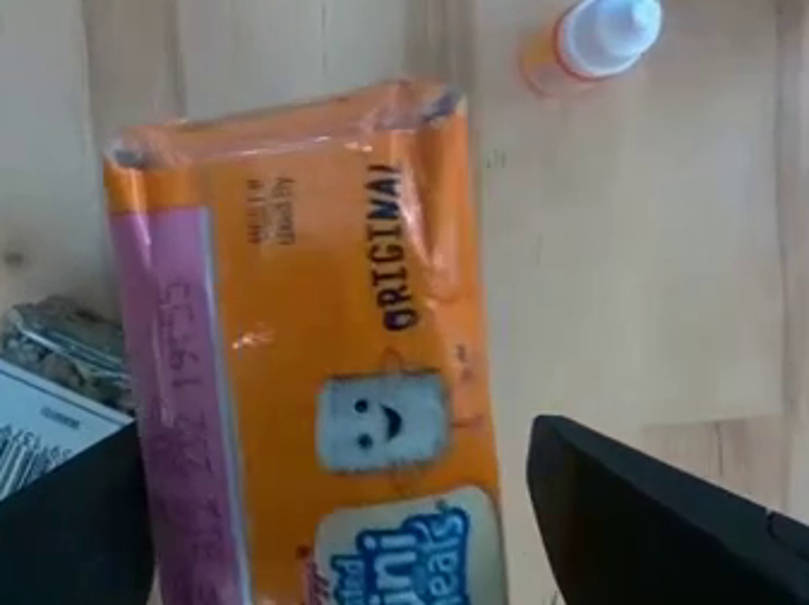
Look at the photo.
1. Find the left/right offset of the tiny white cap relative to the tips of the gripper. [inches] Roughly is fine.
2 inches to the right, more or less.
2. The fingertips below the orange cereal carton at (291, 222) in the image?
Yes.
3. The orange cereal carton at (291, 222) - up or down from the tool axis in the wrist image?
Up, in the camera frame.
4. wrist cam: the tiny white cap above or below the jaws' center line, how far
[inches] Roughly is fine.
Target offset 2 inches up.
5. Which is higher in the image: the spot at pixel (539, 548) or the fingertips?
The fingertips are higher in the image.
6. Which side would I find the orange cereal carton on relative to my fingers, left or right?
I'm going with left.
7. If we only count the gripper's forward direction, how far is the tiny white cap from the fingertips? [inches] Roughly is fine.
Approx. 3 inches.
